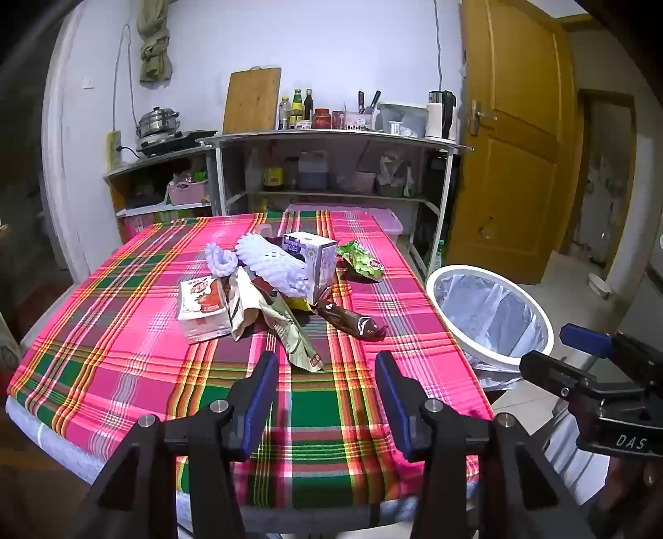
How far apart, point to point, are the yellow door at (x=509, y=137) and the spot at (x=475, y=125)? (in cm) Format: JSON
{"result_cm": 21.7}

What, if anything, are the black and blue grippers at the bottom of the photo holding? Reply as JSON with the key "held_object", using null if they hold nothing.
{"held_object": null}

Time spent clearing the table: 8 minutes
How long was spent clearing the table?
Clearing the table took 8 minutes.

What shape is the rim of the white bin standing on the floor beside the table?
The rim of the bin is round.

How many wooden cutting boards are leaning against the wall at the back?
One cutting board

